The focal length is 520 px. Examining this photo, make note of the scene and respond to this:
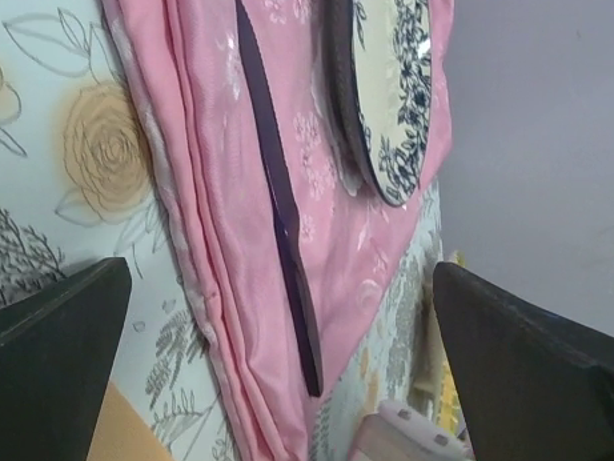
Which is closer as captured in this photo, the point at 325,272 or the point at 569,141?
the point at 325,272

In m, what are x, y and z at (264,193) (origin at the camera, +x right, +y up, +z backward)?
(-0.018, 0.016, -0.223)

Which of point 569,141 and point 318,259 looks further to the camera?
point 569,141

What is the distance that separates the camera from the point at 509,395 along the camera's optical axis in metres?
0.10

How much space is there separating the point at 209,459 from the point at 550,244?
2.003 feet

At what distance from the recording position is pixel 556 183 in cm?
65.2

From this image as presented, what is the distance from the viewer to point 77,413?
0.12 meters

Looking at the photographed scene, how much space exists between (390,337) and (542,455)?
1.246 ft

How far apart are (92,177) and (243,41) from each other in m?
0.09

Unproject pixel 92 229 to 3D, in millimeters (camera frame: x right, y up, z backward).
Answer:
(-60, 0, -144)

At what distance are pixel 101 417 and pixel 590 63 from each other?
0.61m

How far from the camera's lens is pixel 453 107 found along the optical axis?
64.7cm

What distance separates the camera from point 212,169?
0.571 feet

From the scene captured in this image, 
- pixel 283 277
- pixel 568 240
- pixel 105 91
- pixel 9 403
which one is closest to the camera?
pixel 9 403

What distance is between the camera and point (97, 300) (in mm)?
125

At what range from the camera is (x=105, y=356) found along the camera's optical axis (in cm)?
13.2

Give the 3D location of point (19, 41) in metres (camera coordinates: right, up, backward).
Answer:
(-0.069, 0.045, -0.119)

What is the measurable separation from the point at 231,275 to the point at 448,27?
18.00 inches

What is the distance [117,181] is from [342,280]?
19.2 centimetres

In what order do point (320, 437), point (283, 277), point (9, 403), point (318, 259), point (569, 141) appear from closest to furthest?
point (9, 403) < point (283, 277) < point (318, 259) < point (320, 437) < point (569, 141)

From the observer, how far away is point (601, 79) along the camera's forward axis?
1.888ft

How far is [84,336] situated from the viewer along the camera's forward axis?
0.12m

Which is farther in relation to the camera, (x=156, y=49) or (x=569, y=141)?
(x=569, y=141)
